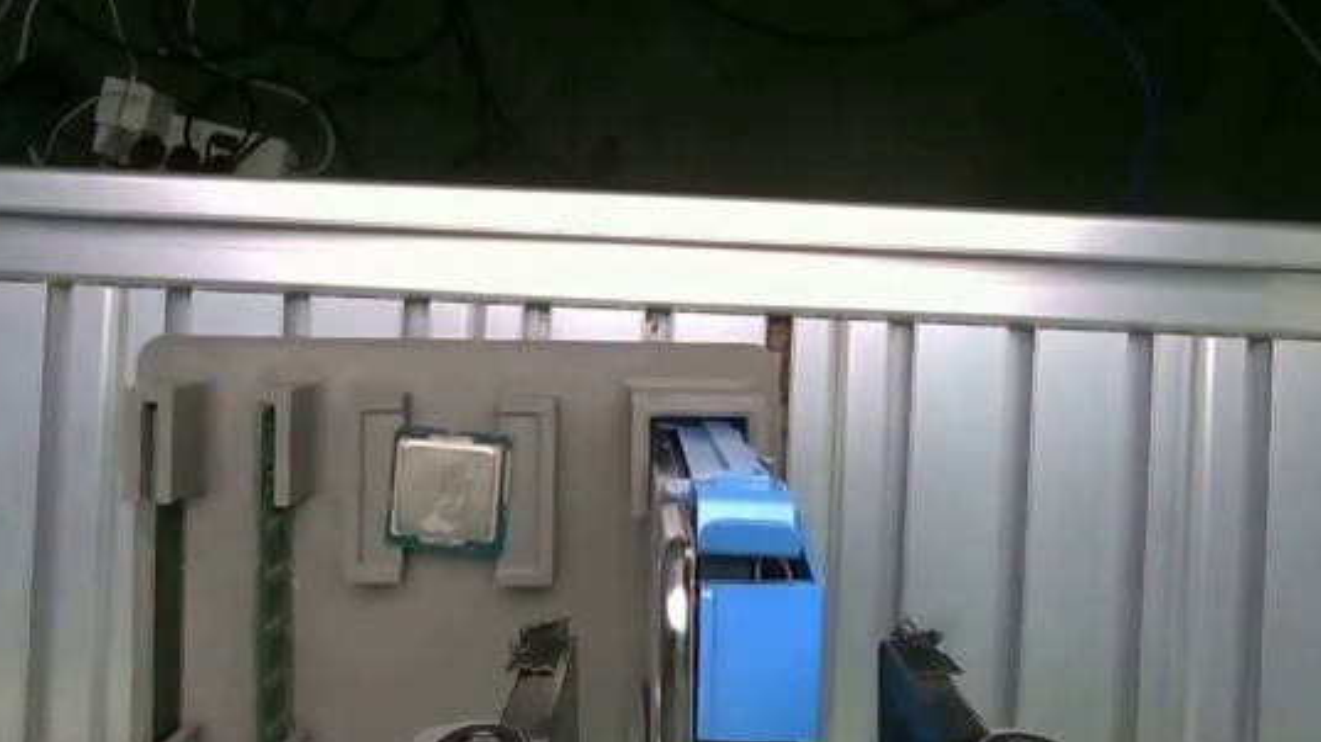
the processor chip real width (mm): 36
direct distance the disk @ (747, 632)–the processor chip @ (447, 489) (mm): 158
